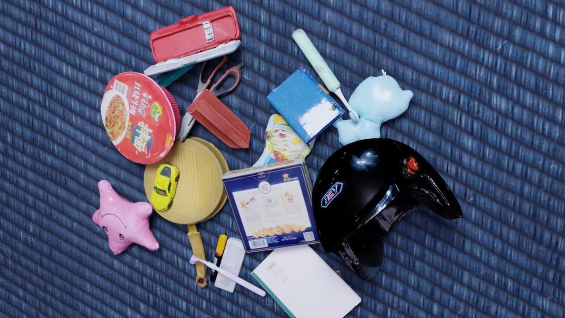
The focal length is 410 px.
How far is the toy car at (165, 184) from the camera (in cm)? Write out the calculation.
Edges: (171, 164), (157, 211)
Actual span across the view ≈ 10.6 cm
Span in the image = √((171 − 157)² + (211 − 164)²) = 49 px
Depth = focal length × actual span ÷ span in the image = 410 × 10.6 ÷ 49 = 88.7 cm
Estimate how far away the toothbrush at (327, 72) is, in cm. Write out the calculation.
Edges: (295, 30), (357, 120)
Actual span across the view ≈ 22.3 cm
Span in the image = √((357 − 295)² + (120 − 30)²) = 109 px
Depth = focal length × actual span ÷ span in the image = 410 × 22.3 ÷ 109 = 83.9 cm
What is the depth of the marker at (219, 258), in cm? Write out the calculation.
Edges: (224, 234), (211, 282)
Actual span across the view ≈ 11.4 cm
Span in the image = √((224 − 211)² + (282 − 234)²) = 50 px
Depth = focal length × actual span ÷ span in the image = 410 × 11.4 ÷ 50 = 93.5 cm
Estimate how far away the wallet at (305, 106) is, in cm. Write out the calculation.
Edges: (284, 81), (326, 128)
Actual span across the view ≈ 13.0 cm
Span in the image = √((326 − 284)² + (128 − 81)²) = 63 px
Depth = focal length × actual span ÷ span in the image = 410 × 13.0 ÷ 63 = 84.6 cm
